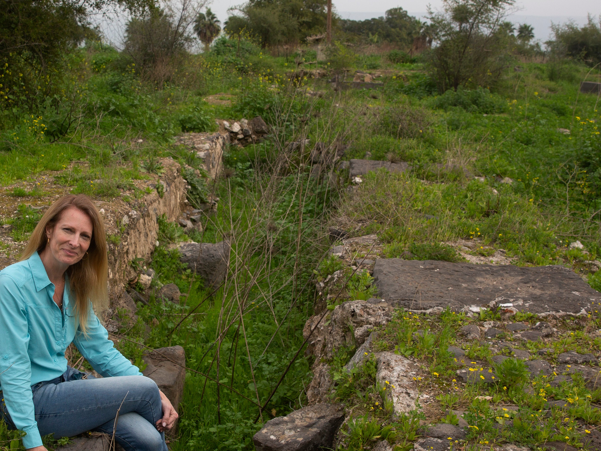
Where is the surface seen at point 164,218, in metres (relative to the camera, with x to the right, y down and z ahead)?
(-1.79, -0.08, 7.69)

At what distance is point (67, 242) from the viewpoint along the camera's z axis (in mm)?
2745

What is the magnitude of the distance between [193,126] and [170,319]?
603cm

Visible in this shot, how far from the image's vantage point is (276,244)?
20.9ft

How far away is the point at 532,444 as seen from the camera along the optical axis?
282 cm

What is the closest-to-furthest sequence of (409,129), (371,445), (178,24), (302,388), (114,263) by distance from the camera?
1. (371,445)
2. (302,388)
3. (114,263)
4. (409,129)
5. (178,24)

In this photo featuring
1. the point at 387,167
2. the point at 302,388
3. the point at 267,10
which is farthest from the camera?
the point at 267,10

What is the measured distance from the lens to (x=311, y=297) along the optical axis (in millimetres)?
5853

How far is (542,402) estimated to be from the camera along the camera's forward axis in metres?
3.09

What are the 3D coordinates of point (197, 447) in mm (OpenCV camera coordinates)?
(-731, 1573, 4086)

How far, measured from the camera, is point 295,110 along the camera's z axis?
1157cm

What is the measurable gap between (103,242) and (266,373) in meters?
2.25

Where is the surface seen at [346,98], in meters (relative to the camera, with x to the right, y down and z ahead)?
(0.83, -2.31, 10.90)

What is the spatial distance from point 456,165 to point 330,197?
1.74 meters

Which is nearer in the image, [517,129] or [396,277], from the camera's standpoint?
[396,277]

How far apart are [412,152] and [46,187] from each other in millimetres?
5158

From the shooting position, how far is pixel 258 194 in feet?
23.0

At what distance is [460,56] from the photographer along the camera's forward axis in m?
15.0

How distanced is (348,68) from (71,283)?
626 inches

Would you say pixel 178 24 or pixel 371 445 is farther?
pixel 178 24

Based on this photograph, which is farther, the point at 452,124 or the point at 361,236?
the point at 452,124

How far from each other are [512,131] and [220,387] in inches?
337

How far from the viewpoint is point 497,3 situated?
1482 cm
